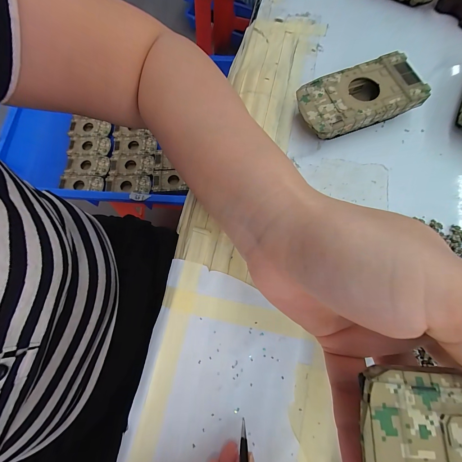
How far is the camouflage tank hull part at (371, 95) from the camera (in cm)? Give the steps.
Edges: (302, 117), (418, 76)
Actual span ≈ 10.5 cm
Span in pixels = √((418 - 302)² + (117 - 76)²) = 123 px
Focal length ≈ 230 px
Depth = focal length · actual span / span in pixels = 230 · 10.5 / 123 = 19.6 cm
